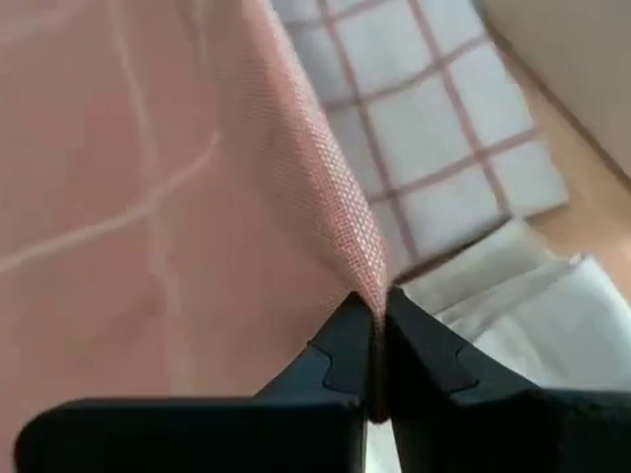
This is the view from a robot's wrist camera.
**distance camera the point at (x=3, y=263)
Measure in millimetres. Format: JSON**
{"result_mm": 244}

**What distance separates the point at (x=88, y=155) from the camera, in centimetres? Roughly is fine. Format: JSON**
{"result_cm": 26}

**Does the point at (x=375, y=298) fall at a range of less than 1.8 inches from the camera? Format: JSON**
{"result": false}

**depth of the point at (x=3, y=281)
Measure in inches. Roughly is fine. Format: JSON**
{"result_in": 9}

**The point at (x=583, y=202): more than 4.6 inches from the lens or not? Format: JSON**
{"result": true}

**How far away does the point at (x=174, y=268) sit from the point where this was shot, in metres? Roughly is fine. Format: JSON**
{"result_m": 0.23}

